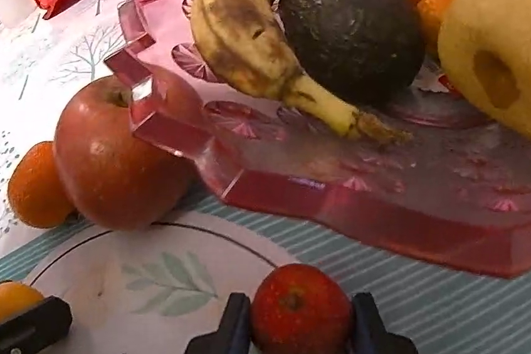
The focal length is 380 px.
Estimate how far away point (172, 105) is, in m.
0.101
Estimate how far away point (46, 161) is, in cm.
15.2
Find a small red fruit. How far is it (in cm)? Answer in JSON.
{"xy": [301, 322], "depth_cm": 10.3}
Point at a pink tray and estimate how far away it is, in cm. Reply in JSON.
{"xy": [486, 235], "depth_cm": 6.1}
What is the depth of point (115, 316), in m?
0.144
